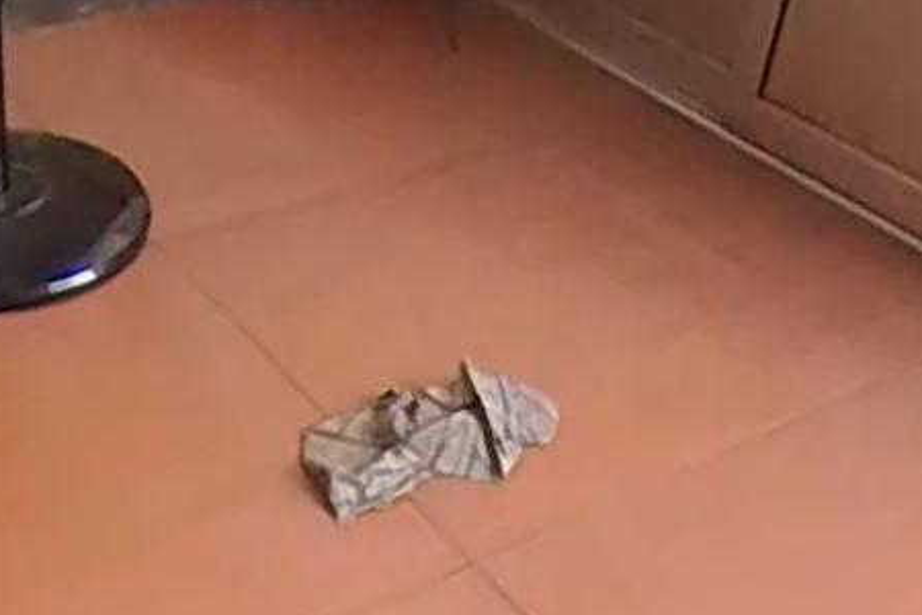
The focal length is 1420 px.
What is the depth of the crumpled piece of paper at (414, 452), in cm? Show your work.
Edge pixels: (311, 483), (547, 396)
Real size ~ 25.1 cm
Apparent size = sqrt((547 - 311)**2 + (483 - 396)**2) = 252 px
Depth = focal length * real size / apparent size = 1420 * 25.1 / 252 = 141.4 cm
